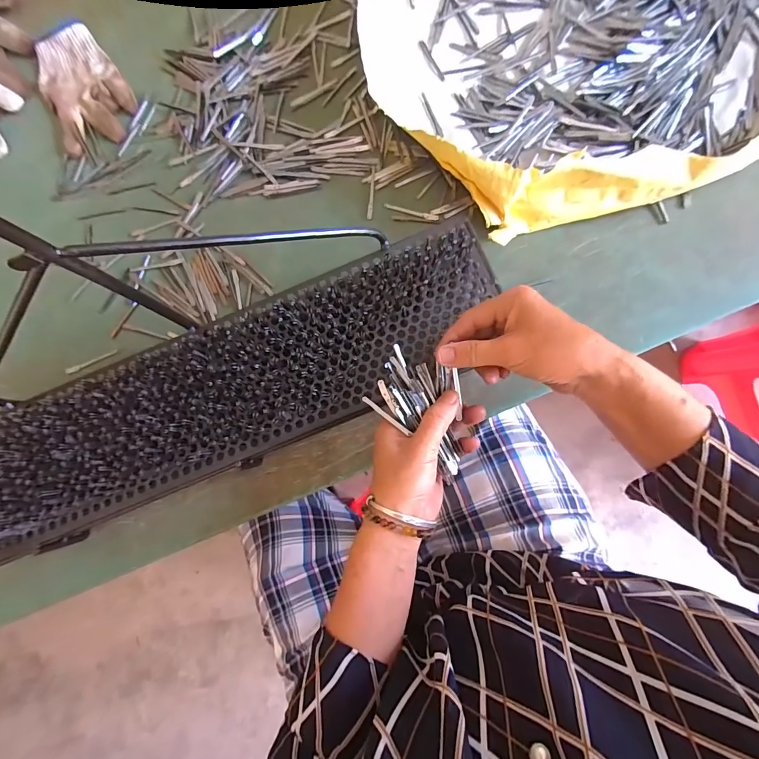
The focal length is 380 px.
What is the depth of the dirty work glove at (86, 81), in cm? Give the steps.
Opposite edges: (66, 25), (118, 143)
Real size ≈ 17.1 cm
Size in pixels = √((118 − 66)² + (143 − 25)²) = 129 px
Distance from the camera = focal length × real size ÷ size in pixels = 380 × 17.1 ÷ 129 = 50.4 cm
